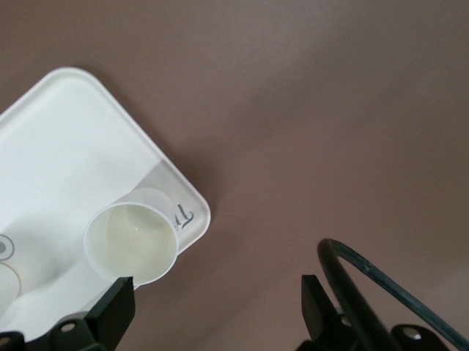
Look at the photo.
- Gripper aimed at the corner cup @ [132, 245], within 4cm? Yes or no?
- No
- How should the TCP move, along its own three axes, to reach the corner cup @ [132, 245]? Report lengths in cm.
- 9.2cm to the left; 2.3cm down; 11.8cm forward
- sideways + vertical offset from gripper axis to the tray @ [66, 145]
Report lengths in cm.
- 16.0cm to the left; 7.6cm up
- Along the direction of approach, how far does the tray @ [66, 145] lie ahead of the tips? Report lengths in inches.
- 5.2in
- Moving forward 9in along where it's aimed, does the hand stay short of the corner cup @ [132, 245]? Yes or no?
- No
